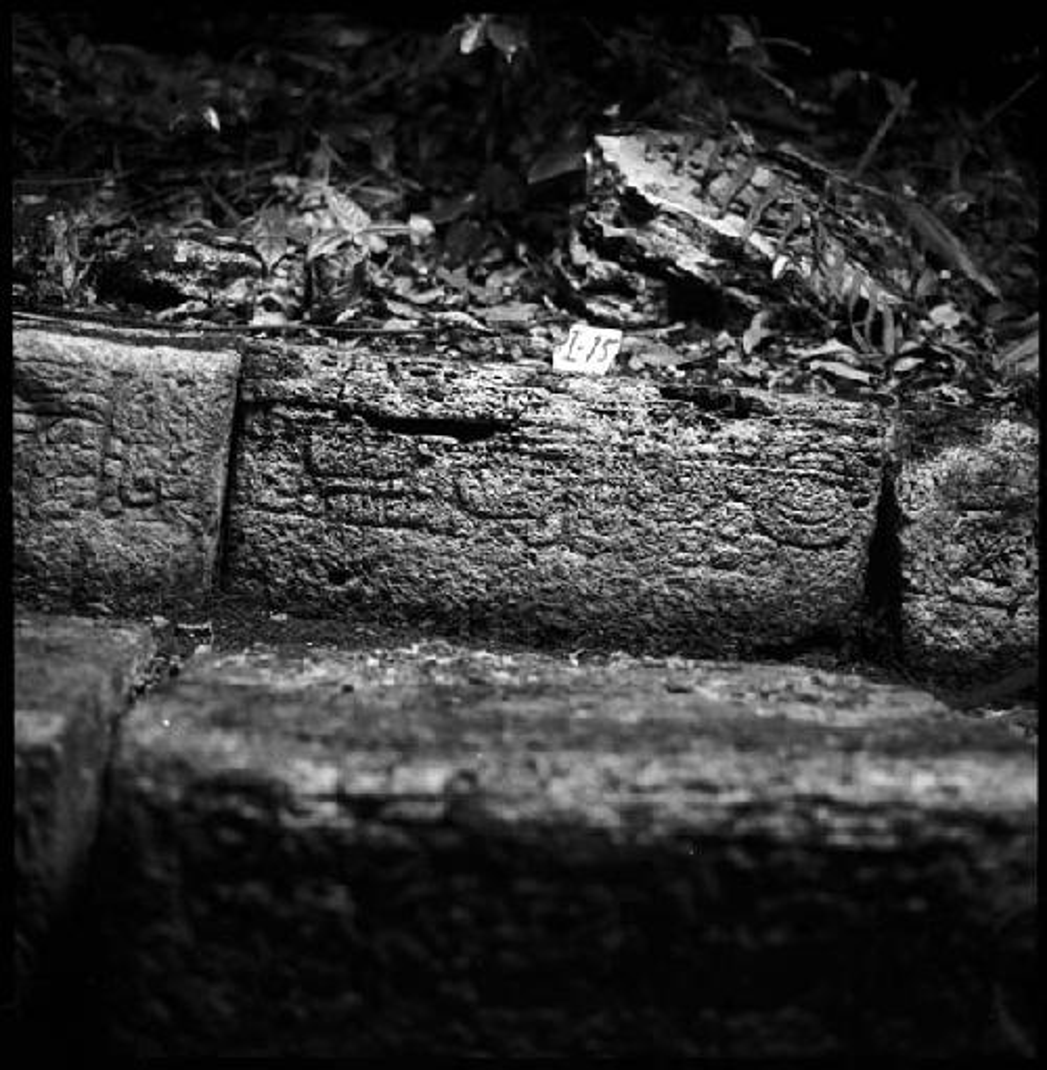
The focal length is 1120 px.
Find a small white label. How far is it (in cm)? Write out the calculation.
Position in the image: (589, 350)
Edges: (553, 363), (620, 336)
Apparent span = √((620 − 553)² + (363 − 336)²) = 72 px
True span ≈ 6.5 cm
Distance from the camera = focal length × true span / apparent span = 1120 × 6.5 / 72 = 101.1 cm
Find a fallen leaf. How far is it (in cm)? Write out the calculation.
Position in the image: (840, 371)
Edges: (811, 363), (872, 377)
Apparent span = √((872 − 811)² + (377 − 363)²) = 63 px
True span ≈ 5.8 cm
Distance from the camera = focal length × true span / apparent span = 1120 × 5.8 / 63 = 103.1 cm
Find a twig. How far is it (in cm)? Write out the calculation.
Position in the image: (227, 329)
Edges: (13, 313), (444, 329)
Apparent span = √((444 − 13)² + (329 − 313)²) = 431 px
True span ≈ 38.8 cm
Distance from the camera = focal length × true span / apparent span = 1120 × 38.8 / 431 = 100.8 cm
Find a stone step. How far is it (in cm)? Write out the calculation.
Position in the image: (509, 497)
Edges: (15, 455), (1037, 547)
Apparent span = √((1037 − 15)² + (547 − 455)²) = 1026 px
True span ≈ 83.1 cm
Distance from the camera = focal length × true span / apparent span = 1120 × 83.1 / 1026 = 90.7 cm
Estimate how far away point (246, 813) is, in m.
0.623
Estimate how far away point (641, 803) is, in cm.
62.6
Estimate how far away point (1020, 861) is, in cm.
62.6
